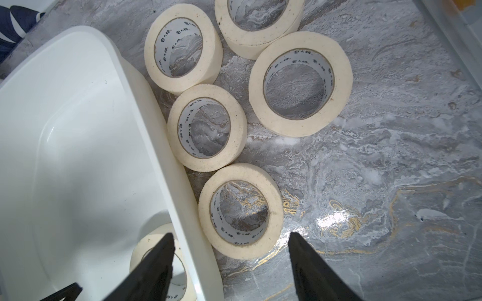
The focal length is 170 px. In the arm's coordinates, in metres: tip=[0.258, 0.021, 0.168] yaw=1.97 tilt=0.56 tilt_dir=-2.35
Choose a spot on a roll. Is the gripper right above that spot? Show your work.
Roll: pixel (183, 20)
Where the gripper would land: (259, 189)
Gap right in the image ≈ -0.108 m
Gap up in the image ≈ 0.231 m
Image right, in the arm's axes = (cos(yaw), sin(yaw)) = (cos(1.97), sin(1.97)) = (-0.389, 0.921)
Image up, in the arm's axes = (-sin(yaw), cos(yaw)) = (-0.921, -0.389)
Move = gap right * image right + gap up * image up = -0.108 * (-0.389, 0.921) + 0.231 * (-0.921, -0.389) = (-0.171, -0.189) m
New position = tip + move = (0.258, 0.021) + (-0.171, -0.189) = (0.087, -0.168) m
Length of the move = sqrt((-0.171)^2 + (-0.189)^2) = 0.255 m
Lined up (within 0.02 m)? 0.255 >= 0.02, so no
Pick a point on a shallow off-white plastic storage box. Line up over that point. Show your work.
Shallow off-white plastic storage box: pixel (94, 183)
Where the gripper would land: (259, 189)
Gap right in the image ≈ -0.312 m
Gap up in the image ≈ -0.005 m, after correcting for the viewing angle (in raw pixels, the point is above the landing spot)
Image right, in the arm's axes = (cos(yaw), sin(yaw)) = (cos(1.97), sin(1.97)) = (-0.389, 0.921)
Image up, in the arm's axes = (-sin(yaw), cos(yaw)) = (-0.921, -0.389)
Move = gap right * image right + gap up * image up = -0.312 * (-0.389, 0.921) + (-0.005) * (-0.921, -0.389) = (0.126, -0.285) m
New position = tip + move = (0.258, 0.021) + (0.126, -0.285) = (0.384, -0.264) m
Length of the move = sqrt(0.126^2 + (-0.285)^2) = 0.312 m
Lined up to begin with (within 0.02 m)? 0.312 >= 0.02, so no
